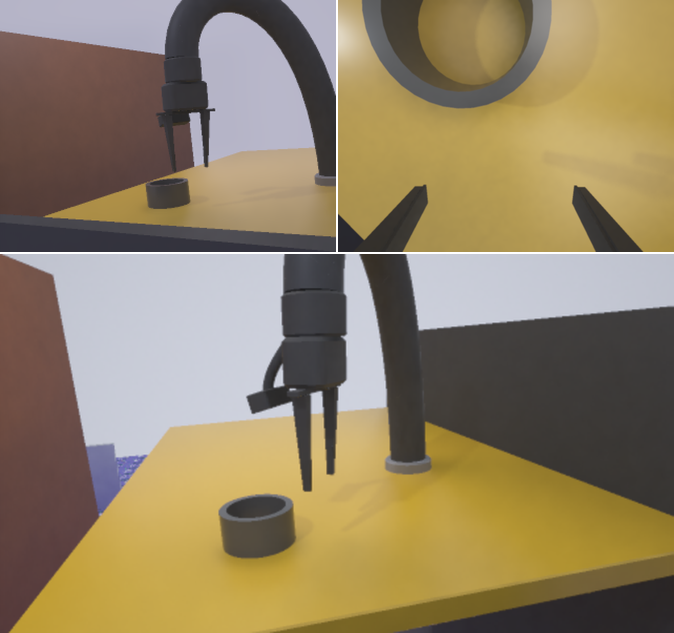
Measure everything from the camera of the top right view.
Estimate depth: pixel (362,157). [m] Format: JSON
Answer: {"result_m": 0.182}
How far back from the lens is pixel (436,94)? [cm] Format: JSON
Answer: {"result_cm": 12.1}
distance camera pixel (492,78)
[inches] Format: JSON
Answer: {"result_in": 6.5}
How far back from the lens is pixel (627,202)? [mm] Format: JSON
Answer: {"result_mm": 193}
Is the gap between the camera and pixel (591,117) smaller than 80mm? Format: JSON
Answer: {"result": false}
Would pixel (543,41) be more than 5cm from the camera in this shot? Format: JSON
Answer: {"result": true}
